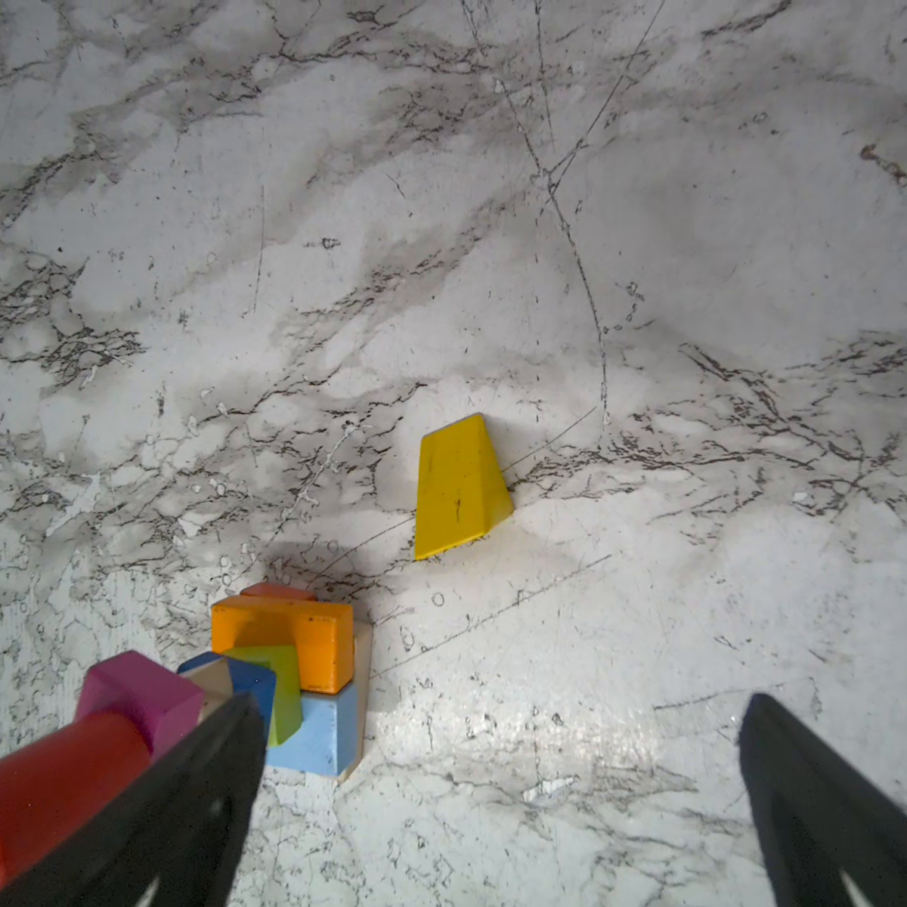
> Which side of the yellow wedge block at 466,505 is the midpoint between the orange brick at 249,618 and the yellow wedge block at 466,505, right or left?
left
> Which half of the frame is the better place to drop a tool that must not touch the orange brick at 249,618, left or right?
right
